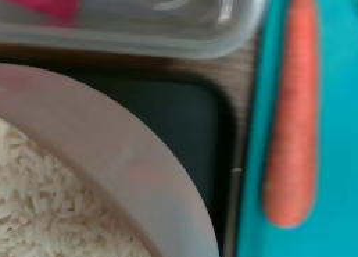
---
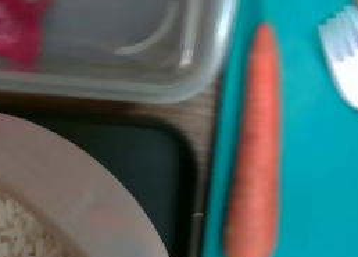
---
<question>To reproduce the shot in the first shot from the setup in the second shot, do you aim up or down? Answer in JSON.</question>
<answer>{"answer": "down"}</answer>
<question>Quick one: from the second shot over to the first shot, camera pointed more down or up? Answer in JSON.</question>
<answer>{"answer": "down"}</answer>
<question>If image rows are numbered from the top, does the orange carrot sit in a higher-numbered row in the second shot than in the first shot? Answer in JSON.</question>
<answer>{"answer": "yes"}</answer>
